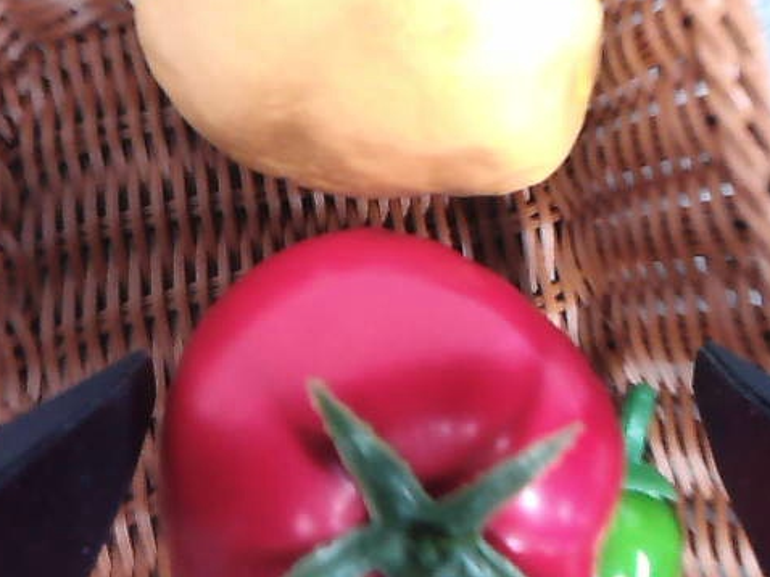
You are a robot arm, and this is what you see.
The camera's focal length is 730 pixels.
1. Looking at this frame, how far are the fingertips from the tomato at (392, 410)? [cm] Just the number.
1.5
